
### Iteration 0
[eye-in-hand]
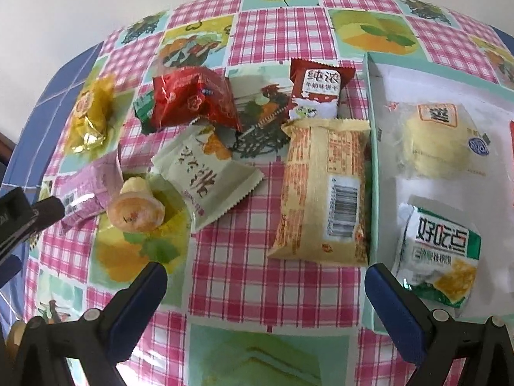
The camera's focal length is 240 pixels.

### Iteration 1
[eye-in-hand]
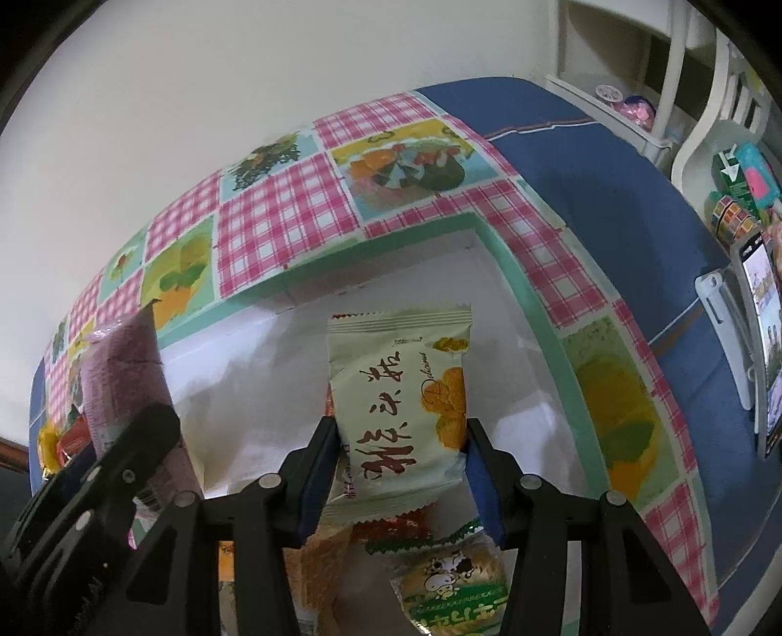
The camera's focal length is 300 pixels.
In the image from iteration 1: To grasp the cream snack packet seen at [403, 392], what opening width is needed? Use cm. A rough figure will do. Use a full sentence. The width of the cream snack packet seen at [403, 392] is 5 cm.
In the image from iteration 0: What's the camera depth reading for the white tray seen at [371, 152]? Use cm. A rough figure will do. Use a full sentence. The photo places the white tray seen at [371, 152] at a depth of 15 cm.
